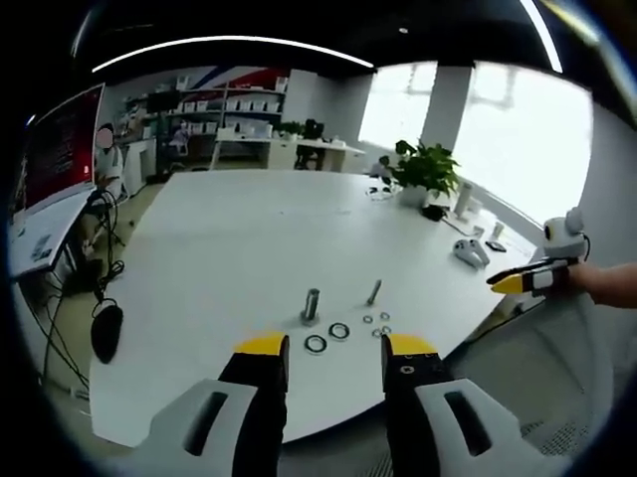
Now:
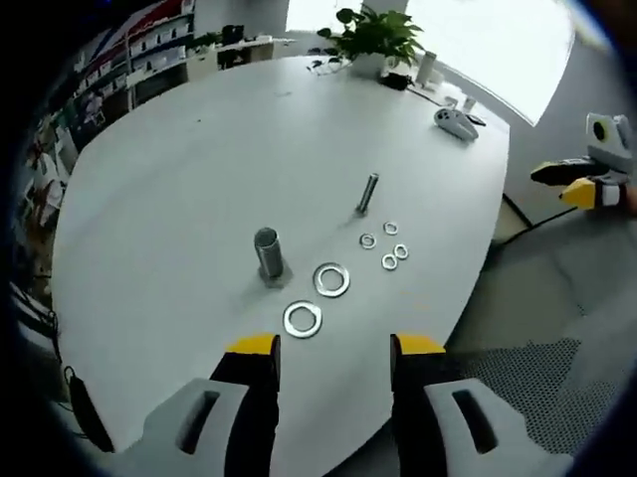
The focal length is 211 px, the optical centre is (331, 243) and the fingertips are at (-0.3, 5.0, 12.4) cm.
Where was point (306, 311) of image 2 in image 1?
[320, 342]
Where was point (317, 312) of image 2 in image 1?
[326, 344]
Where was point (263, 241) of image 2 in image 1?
[313, 293]
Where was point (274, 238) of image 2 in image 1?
[317, 294]
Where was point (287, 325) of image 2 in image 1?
[306, 346]
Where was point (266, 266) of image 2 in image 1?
[308, 309]
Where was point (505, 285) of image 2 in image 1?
[472, 369]
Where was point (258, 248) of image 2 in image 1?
[309, 296]
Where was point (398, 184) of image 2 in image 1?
[407, 293]
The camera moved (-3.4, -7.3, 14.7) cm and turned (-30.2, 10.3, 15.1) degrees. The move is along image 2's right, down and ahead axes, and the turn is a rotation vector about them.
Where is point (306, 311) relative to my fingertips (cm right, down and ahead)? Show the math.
Match in image 1: (320, 342)
Lens distortion: too large to triangulate
Depth ~ 18.8 cm
Right of the camera ~ -2.4 cm
Down from the camera ~ 6.4 cm
From the fingertips = (right, down, depth) - fingertips = (-2.4, 6.4, 18.8) - (-0.3, 5.0, 12.4) = (-2.1, 1.4, 6.4) cm
Between the fingers? no
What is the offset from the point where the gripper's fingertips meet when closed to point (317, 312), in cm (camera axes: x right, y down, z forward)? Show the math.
Match in image 1: (326, 344)
Lens distortion: too large to triangulate
Depth ~ 18.8 cm
Right of the camera ~ -1.4 cm
Down from the camera ~ 6.4 cm
From the fingertips = (right, down, depth) - fingertips = (-1.4, 6.4, 18.8) - (-0.3, 5.0, 12.4) = (-1.1, 1.4, 6.4) cm
Between the fingers? no
